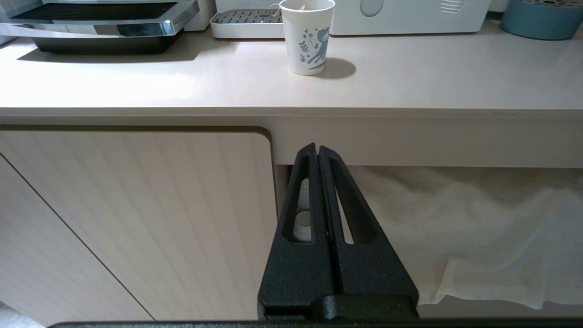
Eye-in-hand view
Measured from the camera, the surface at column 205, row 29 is 584 mm away.
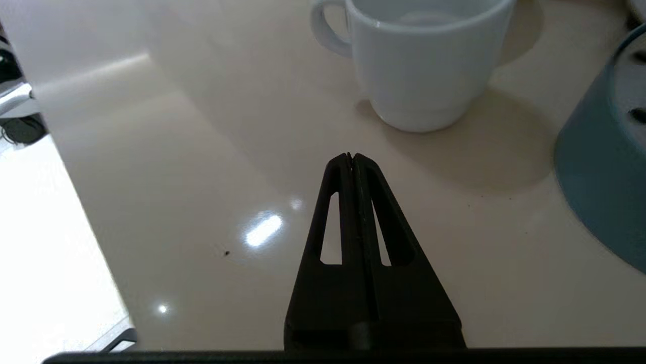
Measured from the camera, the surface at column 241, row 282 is 176 mm away.
